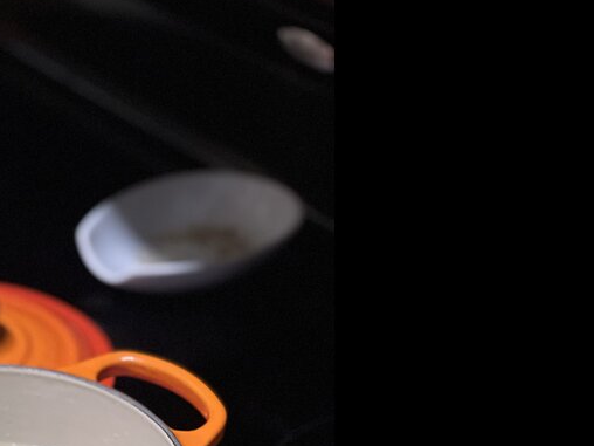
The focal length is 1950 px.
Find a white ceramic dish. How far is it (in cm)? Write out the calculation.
Pixel: (187, 230)
Endpoints: (82, 251), (303, 206)
Span in pixels = √((303 - 82)² + (251 - 206)²) = 226 px
True span ≈ 14.4 cm
Distance from the camera = focal length · true span / span in pixels = 1950 · 14.4 / 226 = 124.2 cm
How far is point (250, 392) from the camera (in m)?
1.117
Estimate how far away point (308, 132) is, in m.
1.252
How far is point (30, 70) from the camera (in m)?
1.460
